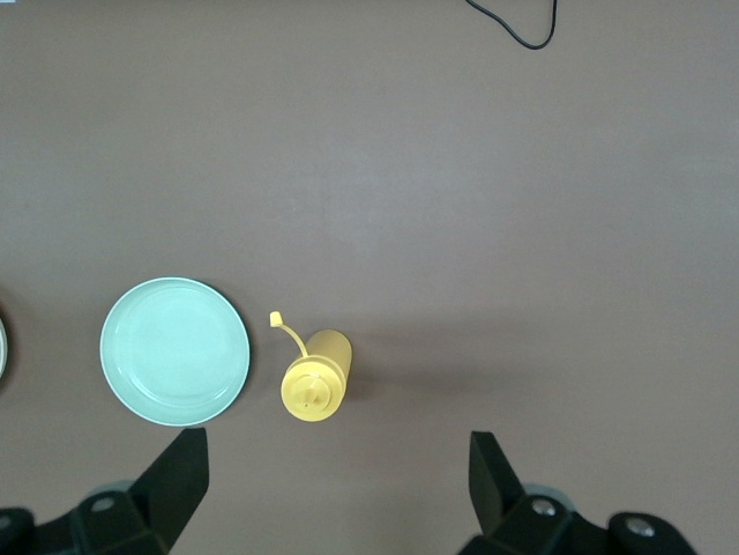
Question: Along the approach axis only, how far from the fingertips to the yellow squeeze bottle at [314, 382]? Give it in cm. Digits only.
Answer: 26.2

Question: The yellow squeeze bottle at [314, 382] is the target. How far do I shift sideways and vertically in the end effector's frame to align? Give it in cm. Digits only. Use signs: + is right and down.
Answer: -4.3, 7.0

